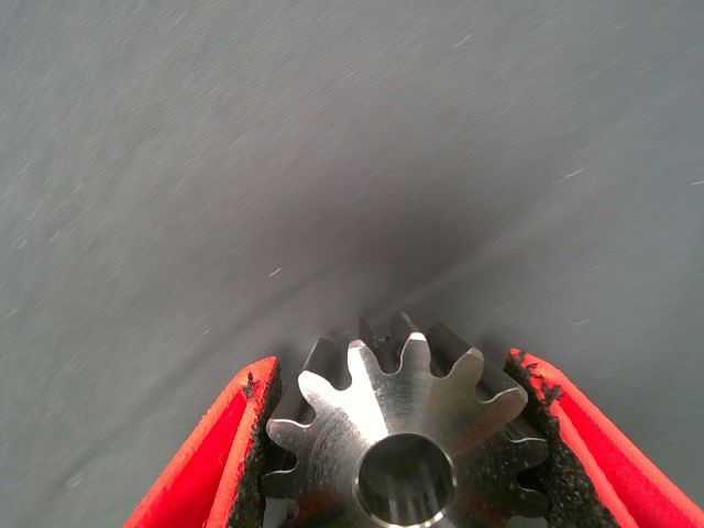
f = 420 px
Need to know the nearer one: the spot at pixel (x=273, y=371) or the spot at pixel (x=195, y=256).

the spot at pixel (x=273, y=371)

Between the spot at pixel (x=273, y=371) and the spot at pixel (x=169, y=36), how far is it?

8.2 cm

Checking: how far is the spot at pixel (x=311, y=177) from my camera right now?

10.7 cm

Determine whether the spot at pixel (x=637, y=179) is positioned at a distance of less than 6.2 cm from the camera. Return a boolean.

false

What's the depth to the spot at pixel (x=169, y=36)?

10.0 cm

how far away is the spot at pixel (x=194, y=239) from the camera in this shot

10.7 cm

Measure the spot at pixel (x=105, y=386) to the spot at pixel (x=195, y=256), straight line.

4.4 cm

